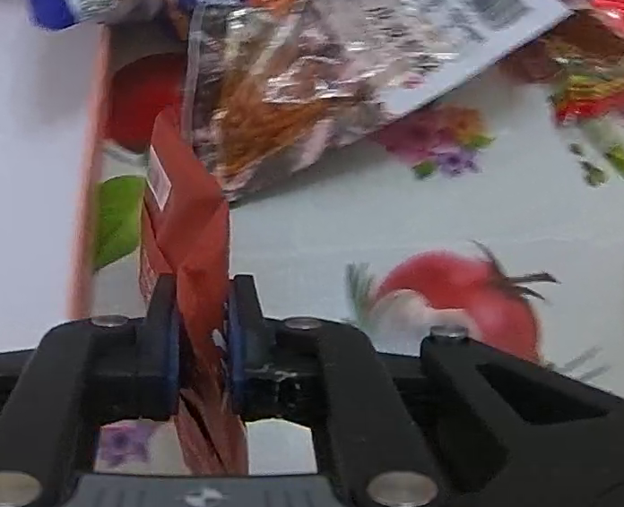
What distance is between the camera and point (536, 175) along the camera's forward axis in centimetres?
29.4

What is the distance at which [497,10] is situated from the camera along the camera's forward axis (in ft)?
0.95

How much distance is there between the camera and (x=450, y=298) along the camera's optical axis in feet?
0.85

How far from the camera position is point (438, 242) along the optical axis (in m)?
0.27

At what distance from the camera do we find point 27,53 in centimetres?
31.8

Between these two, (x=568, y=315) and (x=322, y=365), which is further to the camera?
(x=568, y=315)

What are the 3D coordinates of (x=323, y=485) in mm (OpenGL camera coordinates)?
(2, -24, -67)

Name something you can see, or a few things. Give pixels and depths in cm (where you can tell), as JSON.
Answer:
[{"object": "red sachet", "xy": [186, 218], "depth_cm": 13.7}, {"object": "shallow orange tray", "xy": [85, 145]}]

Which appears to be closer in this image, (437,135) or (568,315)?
(568,315)

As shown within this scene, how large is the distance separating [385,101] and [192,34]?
0.308 ft

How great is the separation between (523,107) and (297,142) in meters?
0.12

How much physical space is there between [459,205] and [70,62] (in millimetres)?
204

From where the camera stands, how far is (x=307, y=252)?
26.8cm

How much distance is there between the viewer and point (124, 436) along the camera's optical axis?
0.22 meters

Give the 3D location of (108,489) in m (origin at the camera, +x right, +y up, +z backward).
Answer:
(-0.019, -0.025, -0.063)

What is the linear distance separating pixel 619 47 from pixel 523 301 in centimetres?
16.9

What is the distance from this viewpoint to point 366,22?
295mm

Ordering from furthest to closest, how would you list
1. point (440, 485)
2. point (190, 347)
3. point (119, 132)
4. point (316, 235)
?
point (119, 132) > point (316, 235) > point (190, 347) > point (440, 485)
